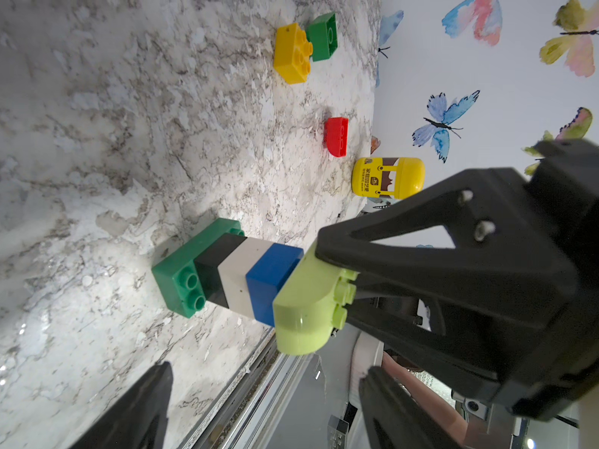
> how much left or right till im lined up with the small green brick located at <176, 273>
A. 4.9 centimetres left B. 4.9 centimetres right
A. 4.9 centimetres left
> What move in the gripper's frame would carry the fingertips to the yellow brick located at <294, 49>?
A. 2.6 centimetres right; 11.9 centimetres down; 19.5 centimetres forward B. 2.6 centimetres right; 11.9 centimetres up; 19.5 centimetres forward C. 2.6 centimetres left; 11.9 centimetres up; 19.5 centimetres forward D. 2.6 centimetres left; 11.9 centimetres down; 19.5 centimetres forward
B. 2.6 centimetres right; 11.9 centimetres up; 19.5 centimetres forward
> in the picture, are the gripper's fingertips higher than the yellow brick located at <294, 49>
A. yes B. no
B. no
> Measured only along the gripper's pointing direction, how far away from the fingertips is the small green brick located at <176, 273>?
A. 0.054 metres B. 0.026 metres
A. 0.054 metres
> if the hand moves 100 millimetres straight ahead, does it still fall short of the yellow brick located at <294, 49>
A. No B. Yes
B. Yes
